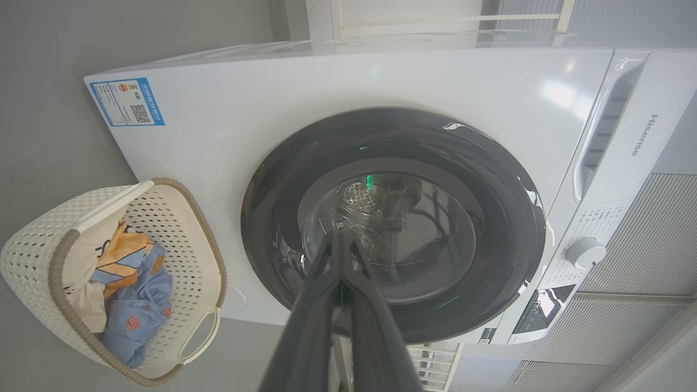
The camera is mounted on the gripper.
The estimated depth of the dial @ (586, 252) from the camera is 38.4 centimeters.
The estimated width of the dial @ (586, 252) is 5.1 centimeters.
